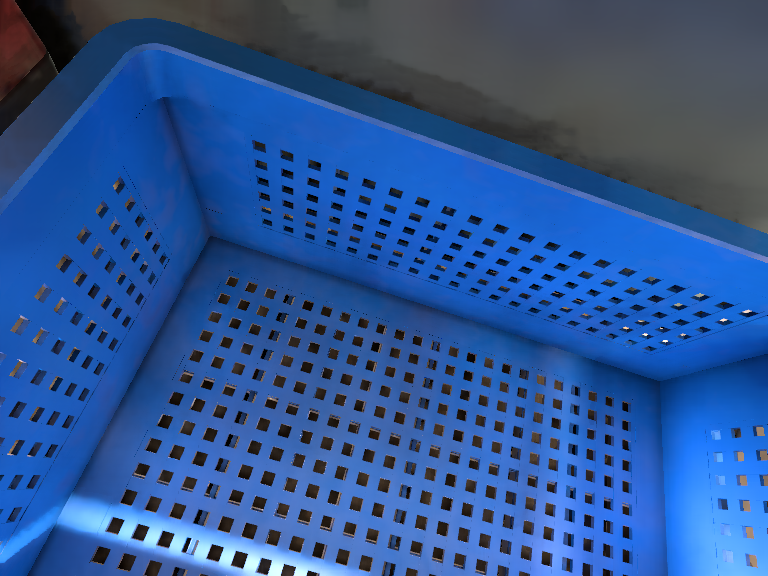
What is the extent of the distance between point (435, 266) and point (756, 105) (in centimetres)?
20.7

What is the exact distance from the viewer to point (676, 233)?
0.225 meters

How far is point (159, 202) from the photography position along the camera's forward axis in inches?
10.47

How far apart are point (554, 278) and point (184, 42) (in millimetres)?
261

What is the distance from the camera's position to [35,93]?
280 mm

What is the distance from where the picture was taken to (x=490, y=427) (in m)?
0.347

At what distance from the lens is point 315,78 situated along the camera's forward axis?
214 mm

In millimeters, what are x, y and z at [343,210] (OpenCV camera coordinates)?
(-28, -53, 284)

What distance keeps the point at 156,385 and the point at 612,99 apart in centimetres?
36.2

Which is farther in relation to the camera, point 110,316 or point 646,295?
point 646,295

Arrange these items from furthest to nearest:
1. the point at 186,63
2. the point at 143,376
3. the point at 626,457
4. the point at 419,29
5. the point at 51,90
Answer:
the point at 626,457 > the point at 143,376 > the point at 419,29 > the point at 186,63 > the point at 51,90

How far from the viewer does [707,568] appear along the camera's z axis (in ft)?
0.981

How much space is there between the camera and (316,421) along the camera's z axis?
0.337m

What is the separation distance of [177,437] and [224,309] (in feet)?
0.331

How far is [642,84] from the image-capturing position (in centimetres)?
23.8

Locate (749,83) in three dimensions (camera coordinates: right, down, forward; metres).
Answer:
(0.195, -0.109, 0.223)

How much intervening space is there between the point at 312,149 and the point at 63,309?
0.153m

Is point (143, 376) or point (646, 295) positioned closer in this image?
point (646, 295)

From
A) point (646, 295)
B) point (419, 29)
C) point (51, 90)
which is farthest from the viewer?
point (646, 295)

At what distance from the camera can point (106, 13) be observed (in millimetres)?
287

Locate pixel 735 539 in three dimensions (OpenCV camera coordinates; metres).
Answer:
(0.241, 0.173, 0.287)

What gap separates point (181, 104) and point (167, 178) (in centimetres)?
5.2

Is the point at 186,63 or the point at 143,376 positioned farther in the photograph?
the point at 143,376
